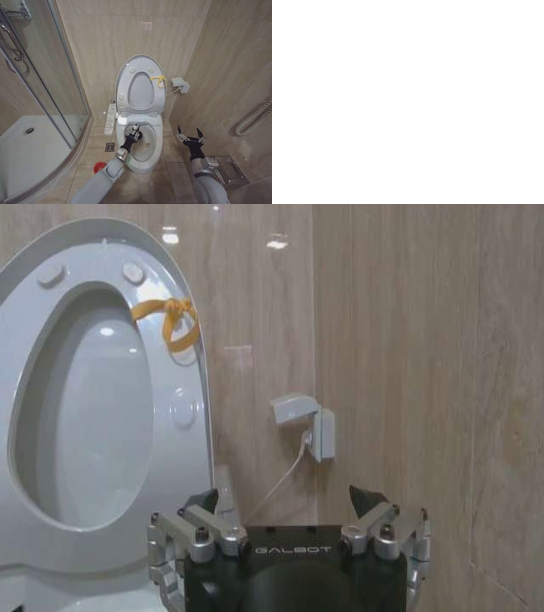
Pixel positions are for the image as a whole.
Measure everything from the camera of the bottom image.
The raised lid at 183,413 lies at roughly 16.5 inches from the camera.
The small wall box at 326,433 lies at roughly 27.4 inches from the camera.
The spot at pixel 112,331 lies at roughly 19.2 inches from the camera.
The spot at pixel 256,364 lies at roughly 28.8 inches from the camera.
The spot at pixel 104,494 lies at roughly 18.1 inches from the camera.
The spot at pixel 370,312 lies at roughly 20.4 inches from the camera.
